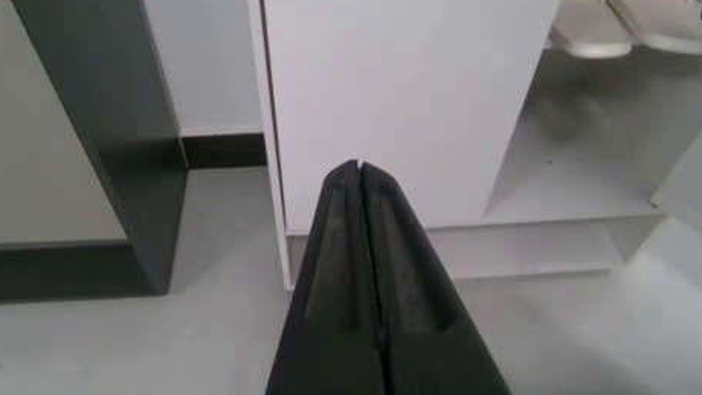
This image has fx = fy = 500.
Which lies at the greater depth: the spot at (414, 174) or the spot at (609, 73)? the spot at (609, 73)
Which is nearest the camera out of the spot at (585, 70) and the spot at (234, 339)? the spot at (234, 339)
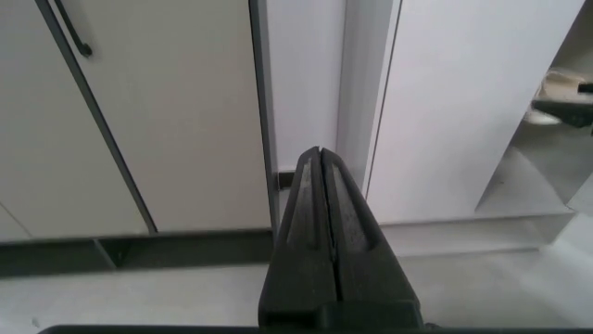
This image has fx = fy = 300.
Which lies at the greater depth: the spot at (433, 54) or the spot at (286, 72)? the spot at (286, 72)
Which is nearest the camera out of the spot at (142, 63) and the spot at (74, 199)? the spot at (142, 63)
